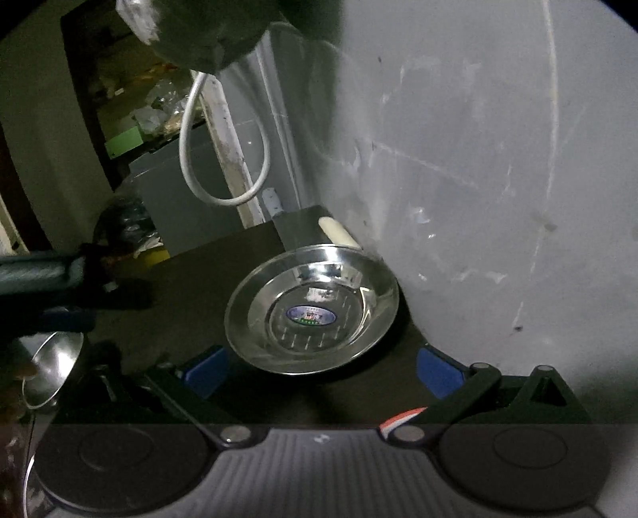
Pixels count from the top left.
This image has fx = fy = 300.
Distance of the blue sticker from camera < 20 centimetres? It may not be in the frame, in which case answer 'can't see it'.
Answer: no
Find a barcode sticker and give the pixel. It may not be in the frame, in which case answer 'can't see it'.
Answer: can't see it
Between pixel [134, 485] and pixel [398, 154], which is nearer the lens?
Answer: pixel [134, 485]
